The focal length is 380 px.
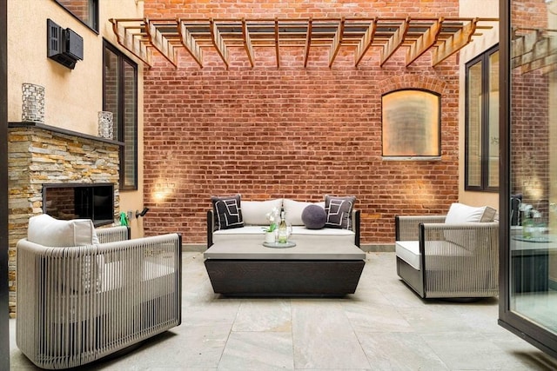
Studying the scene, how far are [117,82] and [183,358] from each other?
4.18 m

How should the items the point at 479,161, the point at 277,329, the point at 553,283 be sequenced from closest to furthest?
the point at 553,283 < the point at 277,329 < the point at 479,161

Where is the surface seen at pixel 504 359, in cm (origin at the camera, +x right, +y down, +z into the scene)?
(140, 108, 236)

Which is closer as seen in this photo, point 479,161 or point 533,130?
point 533,130

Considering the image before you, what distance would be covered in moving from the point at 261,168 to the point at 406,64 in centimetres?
271

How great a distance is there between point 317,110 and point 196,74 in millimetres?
1955

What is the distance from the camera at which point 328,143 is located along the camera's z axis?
5.88 m

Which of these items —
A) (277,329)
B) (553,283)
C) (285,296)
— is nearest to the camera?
(553,283)

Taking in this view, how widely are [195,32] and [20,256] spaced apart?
3810 mm

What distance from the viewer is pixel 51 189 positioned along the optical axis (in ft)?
11.6

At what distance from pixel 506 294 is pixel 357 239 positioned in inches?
94.1

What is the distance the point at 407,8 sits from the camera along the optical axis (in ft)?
19.0

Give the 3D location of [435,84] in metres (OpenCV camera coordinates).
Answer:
(2.41, -1.55, 5.84)

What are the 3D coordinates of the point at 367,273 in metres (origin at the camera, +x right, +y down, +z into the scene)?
(1.07, 1.06, 4.57)

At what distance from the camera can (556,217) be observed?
2.38 meters

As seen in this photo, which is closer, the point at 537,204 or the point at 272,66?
the point at 537,204

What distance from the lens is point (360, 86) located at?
19.2 ft

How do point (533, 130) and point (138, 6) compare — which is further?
point (138, 6)

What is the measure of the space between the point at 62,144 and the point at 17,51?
33.4 inches

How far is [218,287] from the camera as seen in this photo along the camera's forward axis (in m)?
3.56

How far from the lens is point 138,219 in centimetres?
576

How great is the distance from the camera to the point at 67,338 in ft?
6.84

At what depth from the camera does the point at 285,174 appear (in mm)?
5891
